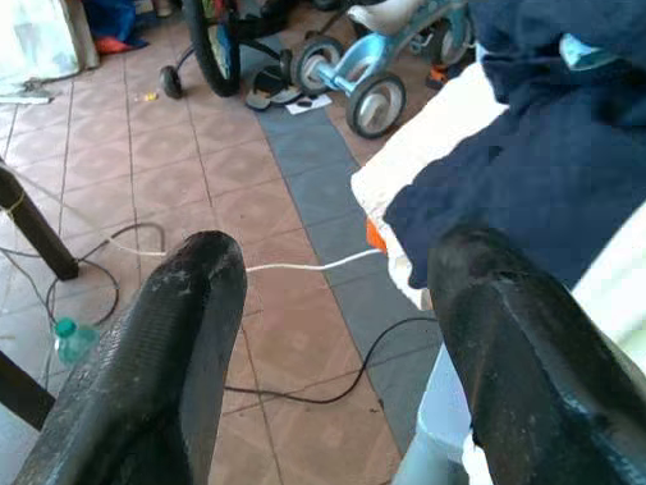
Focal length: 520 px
closer: point (485,175) or point (35,298):
point (485,175)
depth reading for point (608,260) (cm):
19.8
nearer of point (372,44) and the navy garment near (559,111):
navy garment near (559,111)
camera-nearest of point (244,108) and point (600,232):
point (600,232)
